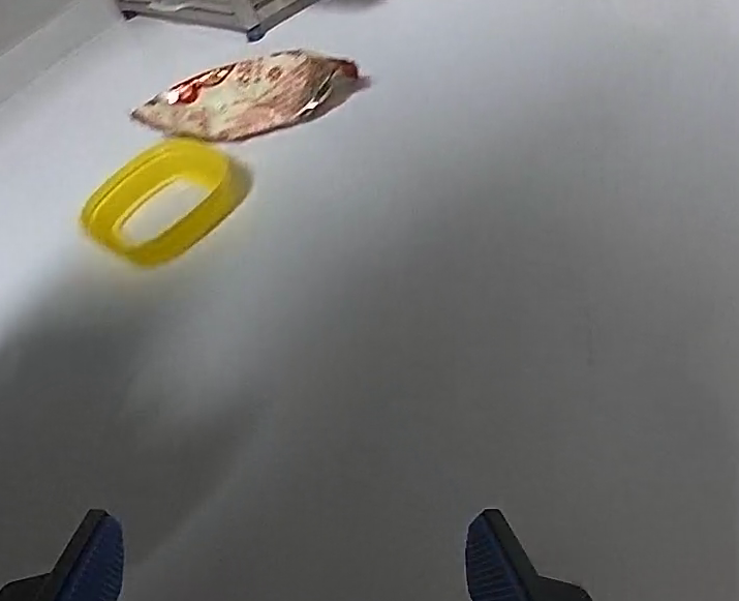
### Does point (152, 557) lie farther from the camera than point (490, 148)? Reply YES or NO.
NO

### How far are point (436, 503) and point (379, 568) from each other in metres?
approx. 0.028 metres

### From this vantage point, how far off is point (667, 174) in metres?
approx. 0.269 metres

